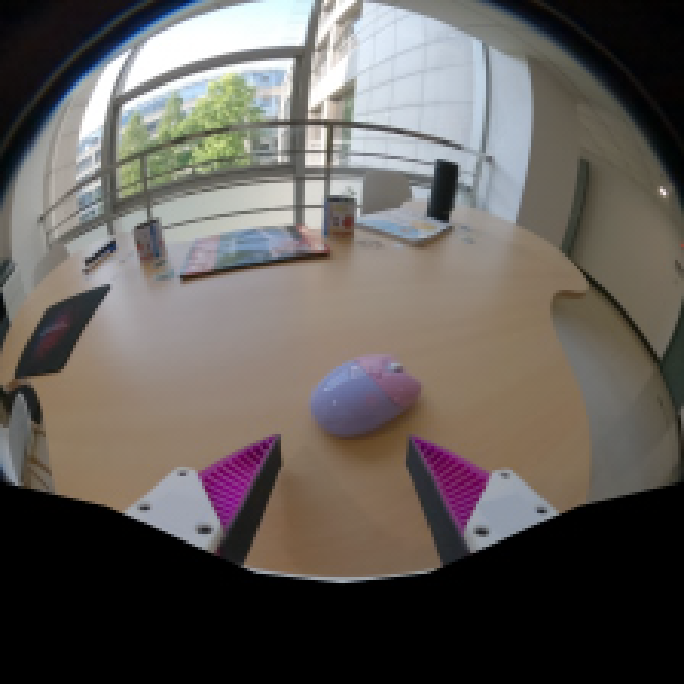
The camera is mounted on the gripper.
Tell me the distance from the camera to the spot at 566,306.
Estimated at 45.1 cm.
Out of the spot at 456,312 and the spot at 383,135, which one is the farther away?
the spot at 383,135
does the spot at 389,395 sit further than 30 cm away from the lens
no
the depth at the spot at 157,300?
I'd estimate 34.5 cm.
